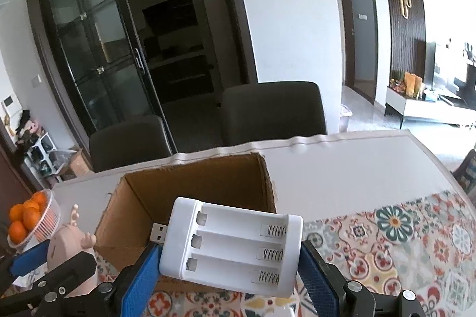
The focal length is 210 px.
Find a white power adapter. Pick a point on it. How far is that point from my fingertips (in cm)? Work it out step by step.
Where the fingertips would meet: pixel (230, 246), depth ≈ 12.9 cm
White power adapter: pixel (222, 246), depth ≈ 11.1 cm
Ahead = object depth - fingertip depth = 11.1 - 12.9 = -1.8 cm
Right of the fingertips ≈ -0.4 cm
Down from the fingertips ≈ -0.5 cm
Total distance = sqrt(ahead^2 + right^2 + down^2) = sqrt((-1.8)^2 + (-0.4)^2 + (-0.5)^2) = 1.9 cm
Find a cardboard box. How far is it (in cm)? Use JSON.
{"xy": [143, 199], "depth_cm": 35.9}
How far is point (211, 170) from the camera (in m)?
0.313
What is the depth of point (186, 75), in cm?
285.6
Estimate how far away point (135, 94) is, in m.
1.355
